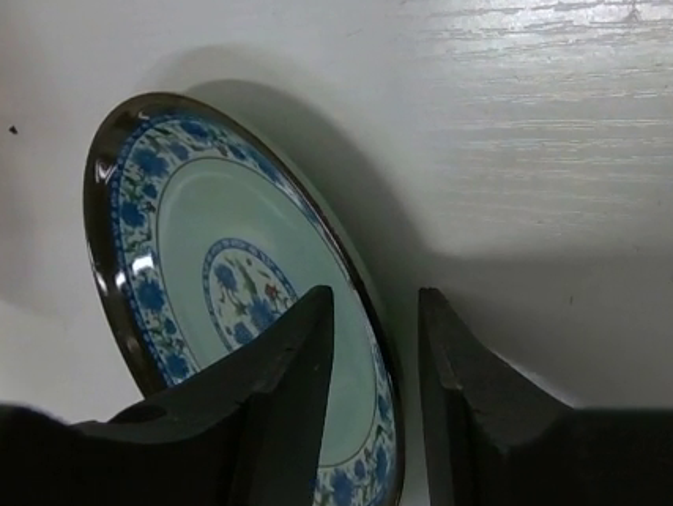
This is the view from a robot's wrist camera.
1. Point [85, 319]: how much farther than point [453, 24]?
8.1 in
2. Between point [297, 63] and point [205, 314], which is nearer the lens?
point [297, 63]
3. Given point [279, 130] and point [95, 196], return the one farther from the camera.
point [95, 196]
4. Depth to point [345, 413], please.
7.1 in
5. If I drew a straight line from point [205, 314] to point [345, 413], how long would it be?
2.7 in
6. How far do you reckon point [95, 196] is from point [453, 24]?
6.0 in
